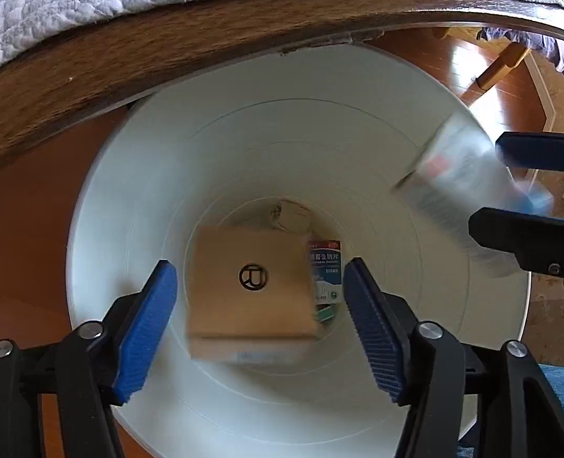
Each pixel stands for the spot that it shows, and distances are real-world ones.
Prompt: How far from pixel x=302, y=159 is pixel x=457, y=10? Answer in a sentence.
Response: A string stretched from pixel x=457, y=10 to pixel x=302, y=159 would measure 16.2 cm.

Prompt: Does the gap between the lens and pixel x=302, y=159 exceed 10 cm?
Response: Yes

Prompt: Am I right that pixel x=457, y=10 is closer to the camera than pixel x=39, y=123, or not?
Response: No

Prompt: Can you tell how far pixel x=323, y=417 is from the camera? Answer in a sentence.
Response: Measured from the camera, pixel x=323, y=417 is 21.2 cm away.

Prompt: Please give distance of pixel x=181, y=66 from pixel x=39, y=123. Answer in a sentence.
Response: The actual distance between pixel x=181, y=66 and pixel x=39, y=123 is close to 4.4 cm.

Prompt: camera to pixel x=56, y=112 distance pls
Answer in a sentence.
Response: Pixel x=56, y=112 is at a depth of 6.7 cm.

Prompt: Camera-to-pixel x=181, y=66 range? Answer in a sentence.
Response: The camera's distance to pixel x=181, y=66 comes out to 7.7 cm.

